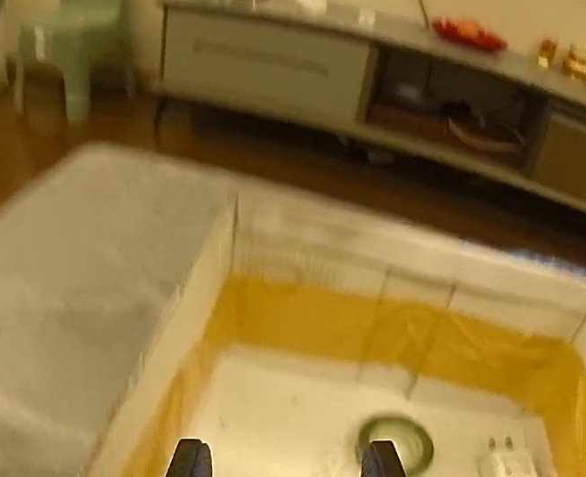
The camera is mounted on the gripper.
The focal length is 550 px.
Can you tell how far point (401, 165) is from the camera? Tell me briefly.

The distance between the lens and point (401, 165) is 1.70 metres.

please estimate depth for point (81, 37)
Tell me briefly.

The camera's distance to point (81, 37) comes out to 1.62 metres.

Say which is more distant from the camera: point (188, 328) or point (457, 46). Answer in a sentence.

Comparing point (457, 46) and point (188, 328), the more distant object is point (457, 46).

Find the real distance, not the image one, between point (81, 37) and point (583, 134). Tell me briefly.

Between point (81, 37) and point (583, 134), the distance is 1.52 metres.

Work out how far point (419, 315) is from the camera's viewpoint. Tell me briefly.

Point (419, 315) appears at a camera distance of 0.31 metres.

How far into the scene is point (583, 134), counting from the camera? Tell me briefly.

Point (583, 134) lies at roughly 1.29 metres from the camera.

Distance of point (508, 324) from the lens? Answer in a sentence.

Relative to the camera, point (508, 324) sits at a depth of 0.30 metres.

